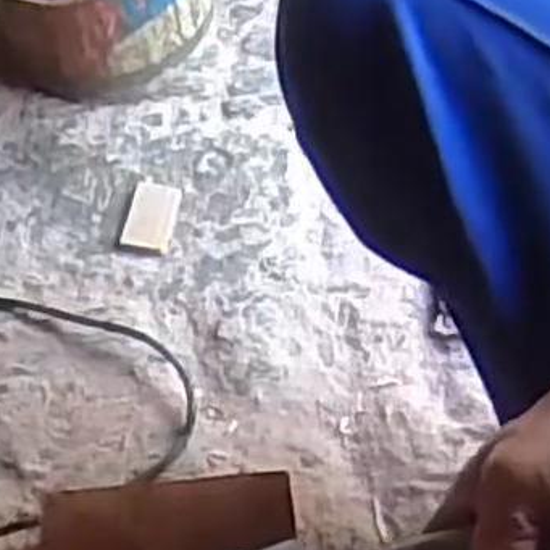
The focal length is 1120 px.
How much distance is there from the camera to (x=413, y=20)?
509 millimetres

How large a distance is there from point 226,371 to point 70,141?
238mm

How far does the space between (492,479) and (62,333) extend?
429 millimetres

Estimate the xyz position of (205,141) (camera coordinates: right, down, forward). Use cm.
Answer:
(-5.4, -10.4, 86.9)

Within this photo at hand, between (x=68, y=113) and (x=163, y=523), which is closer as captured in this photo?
(x=163, y=523)

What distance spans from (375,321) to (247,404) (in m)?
0.107

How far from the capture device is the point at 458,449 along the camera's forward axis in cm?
73.3

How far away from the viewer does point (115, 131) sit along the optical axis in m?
0.877

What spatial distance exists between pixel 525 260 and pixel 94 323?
0.384 metres

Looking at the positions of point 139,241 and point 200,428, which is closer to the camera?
point 200,428

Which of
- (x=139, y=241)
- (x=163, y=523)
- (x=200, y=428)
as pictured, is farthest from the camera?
(x=139, y=241)

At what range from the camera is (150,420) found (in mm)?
755

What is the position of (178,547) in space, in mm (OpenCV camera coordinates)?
(-55, 155, 638)

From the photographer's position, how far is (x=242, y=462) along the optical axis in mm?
739

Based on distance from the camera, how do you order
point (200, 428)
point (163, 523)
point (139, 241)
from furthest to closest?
point (139, 241) > point (200, 428) > point (163, 523)

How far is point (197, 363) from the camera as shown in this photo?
2.550 feet

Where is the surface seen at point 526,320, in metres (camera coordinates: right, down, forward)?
(0.112, 0.020, 0.504)

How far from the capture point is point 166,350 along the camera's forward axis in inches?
30.77

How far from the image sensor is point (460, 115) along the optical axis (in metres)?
0.492

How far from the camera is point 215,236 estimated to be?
2.713 ft

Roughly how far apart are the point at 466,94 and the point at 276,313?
326 mm

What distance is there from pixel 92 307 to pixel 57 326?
0.029 metres
